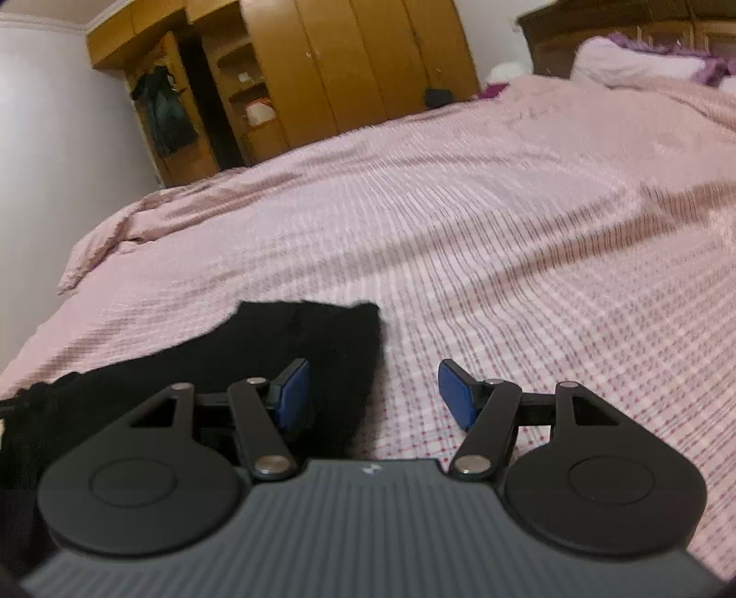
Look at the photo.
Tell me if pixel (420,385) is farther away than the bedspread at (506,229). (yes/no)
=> No
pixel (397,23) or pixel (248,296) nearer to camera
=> pixel (248,296)
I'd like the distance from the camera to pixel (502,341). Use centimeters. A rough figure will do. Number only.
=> 19
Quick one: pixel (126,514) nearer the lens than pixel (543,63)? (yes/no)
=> Yes
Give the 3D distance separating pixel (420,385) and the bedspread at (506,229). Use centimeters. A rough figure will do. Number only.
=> 16
